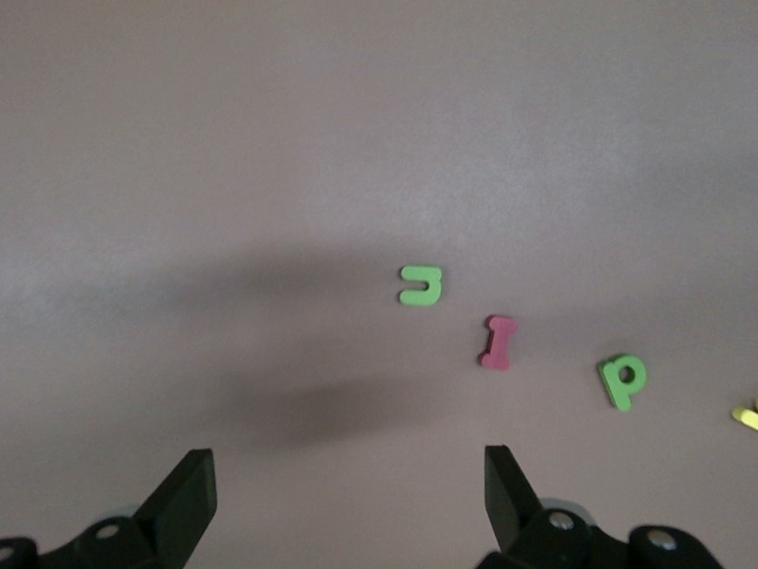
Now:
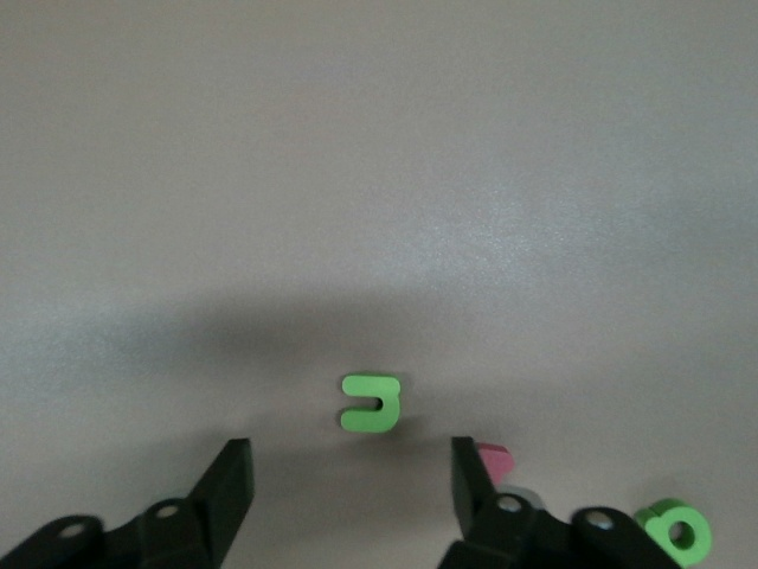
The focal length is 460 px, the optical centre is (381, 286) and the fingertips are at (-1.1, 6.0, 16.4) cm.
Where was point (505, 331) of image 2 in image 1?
[516, 237]
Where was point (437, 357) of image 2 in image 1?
[468, 254]
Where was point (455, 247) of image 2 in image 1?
[481, 176]
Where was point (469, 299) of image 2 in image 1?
[491, 213]
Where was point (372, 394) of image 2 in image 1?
[422, 279]
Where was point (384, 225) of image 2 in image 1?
[430, 160]
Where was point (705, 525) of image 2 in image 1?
[642, 367]
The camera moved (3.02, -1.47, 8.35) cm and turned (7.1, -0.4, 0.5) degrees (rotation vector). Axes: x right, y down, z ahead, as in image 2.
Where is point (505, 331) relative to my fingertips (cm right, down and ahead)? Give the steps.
In image 1: (516, 237)
Lens distortion: small
Corrected for the turn = (516, 237) rotated by (-7.1, 0.4, -0.5) degrees = (519, 293)
Parallax in y = 293 - 331 = -38 px
Pixels from centre = 293 - 286 = 7 px
Depth = (focal length * move down - pixels from centre * move ahead) / parallax = (460 * (-1.47) - 7 * 8.35) / (-38) = (-676.2 - 58.45) / (-38) = -734.65 / (-38) = 19.3 cm
Right of the camera = (x - centre x) * depth / focal length = (505 - 381) * 19.3 / 460 = 5.2 cm
Down from the camera = (y - centre y) * depth / focal length = (331 - 286) * 19.3 / 460 = 1.9 cm
From the fingertips = (right, down, depth) - fingertips = (5.2, 1.9, 19.3) - (-1.1, 6.0, 16.4) = (6.3, -4.1, 2.9) cm
Between the fingers? no
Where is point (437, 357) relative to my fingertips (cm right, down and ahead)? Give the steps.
In image 1: (468, 254)
Lens distortion: small
Corrected for the turn = (468, 254) rotated by (-7.1, 0.4, -0.5) degrees = (471, 310)
Parallax in y = 310 - 357 = -47 px
Pixels from centre = 310 - 286 = 24 px
Depth = (focal length * move down - pixels from centre * move ahead) / parallax = (460 * (-1.47) - 24 * 8.35) / (-47) = (-676.2 - 200.4) / (-47) = -876.6 / (-47) = 18.7 cm
Right of the camera = (x - centre x) * depth / focal length = (437 - 381) * 18.7 / 460 = 2.3 cm
Down from the camera = (y - centre y) * depth / focal length = (357 - 286) * 18.7 / 460 = 2.9 cm
From the fingertips = (right, down, depth) - fingertips = (2.3, 2.9, 18.7) - (-1.1, 6.0, 16.4) = (3.4, -3.1, 2.3) cm
Between the fingers? no
